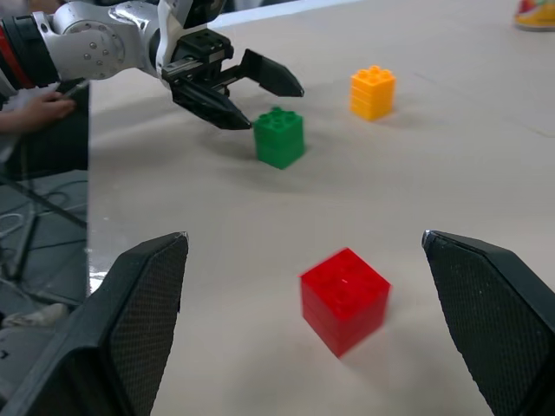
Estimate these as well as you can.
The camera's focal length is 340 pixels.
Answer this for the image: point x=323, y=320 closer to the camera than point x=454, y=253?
No.

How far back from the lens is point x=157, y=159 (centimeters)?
31.0 centimeters.

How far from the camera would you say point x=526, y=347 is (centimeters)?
6.2 centimeters.

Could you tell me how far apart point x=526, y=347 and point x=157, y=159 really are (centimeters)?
29.9 centimeters.

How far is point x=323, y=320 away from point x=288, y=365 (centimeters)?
2.9 centimeters.

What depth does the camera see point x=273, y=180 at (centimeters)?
27.4 centimeters.

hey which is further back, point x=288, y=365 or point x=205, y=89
Point x=205, y=89.

